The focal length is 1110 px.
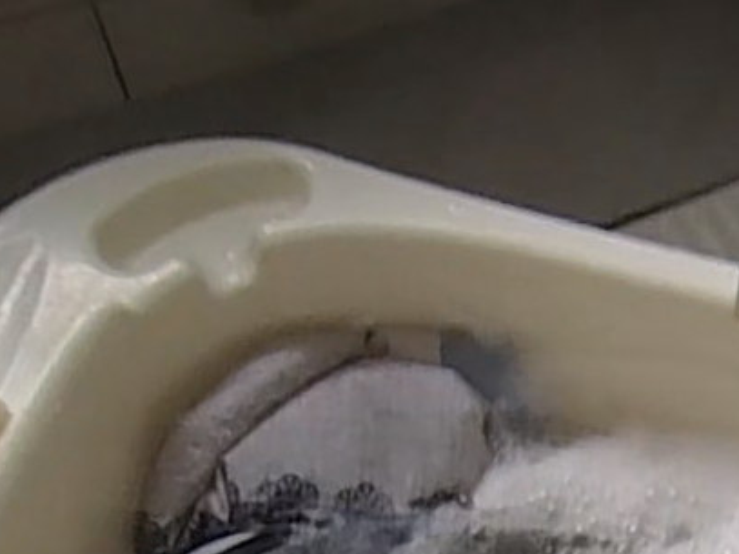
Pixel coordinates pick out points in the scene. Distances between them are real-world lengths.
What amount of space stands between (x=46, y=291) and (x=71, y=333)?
3.5 centimetres

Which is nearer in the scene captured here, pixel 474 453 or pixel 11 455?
pixel 11 455

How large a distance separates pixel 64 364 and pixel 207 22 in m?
0.466

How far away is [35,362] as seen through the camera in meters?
0.631

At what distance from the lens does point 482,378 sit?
28.18 inches

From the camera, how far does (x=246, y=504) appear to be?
0.673 meters

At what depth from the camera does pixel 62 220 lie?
66.9cm

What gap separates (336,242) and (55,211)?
0.164m

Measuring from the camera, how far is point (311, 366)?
71.2 cm

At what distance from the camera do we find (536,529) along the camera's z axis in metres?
0.689

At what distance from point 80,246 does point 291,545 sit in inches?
8.50

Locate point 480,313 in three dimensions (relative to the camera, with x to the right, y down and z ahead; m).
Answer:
(0.072, 0.024, 0.705)

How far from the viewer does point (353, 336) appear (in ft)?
2.401

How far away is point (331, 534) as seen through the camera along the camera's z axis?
0.666 meters

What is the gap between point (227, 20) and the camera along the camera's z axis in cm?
101.1

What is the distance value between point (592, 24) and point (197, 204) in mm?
418

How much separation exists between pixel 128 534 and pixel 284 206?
8.82 inches

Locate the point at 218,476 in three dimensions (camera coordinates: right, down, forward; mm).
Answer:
(-90, 122, 676)

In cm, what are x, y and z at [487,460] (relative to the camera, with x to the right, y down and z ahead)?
(7.7, 11.9, 70.3)
